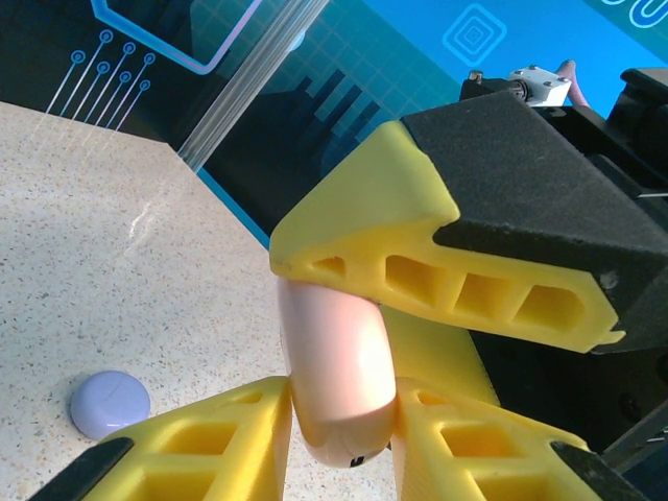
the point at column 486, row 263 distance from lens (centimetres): 6.6
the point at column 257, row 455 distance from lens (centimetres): 6.2
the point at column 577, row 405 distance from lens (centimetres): 10.9
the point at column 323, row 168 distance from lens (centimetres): 72.1
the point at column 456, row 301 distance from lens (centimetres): 7.4
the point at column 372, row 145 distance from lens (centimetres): 8.3
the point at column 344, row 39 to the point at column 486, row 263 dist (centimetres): 72.0
